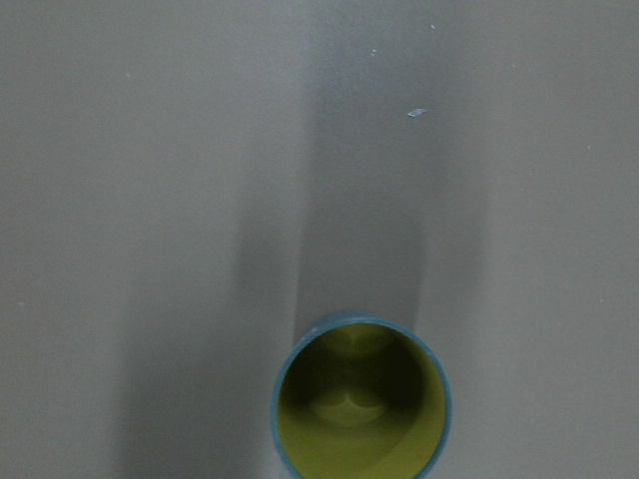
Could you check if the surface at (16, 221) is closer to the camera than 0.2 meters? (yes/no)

No.

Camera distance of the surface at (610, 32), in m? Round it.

~0.33 meters.

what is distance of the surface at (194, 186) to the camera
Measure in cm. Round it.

~32 centimeters.

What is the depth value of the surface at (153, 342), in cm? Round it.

~31 centimeters.

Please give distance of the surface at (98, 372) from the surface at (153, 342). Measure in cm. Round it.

~4 centimeters.

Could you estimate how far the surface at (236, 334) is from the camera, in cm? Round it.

~31 centimeters.

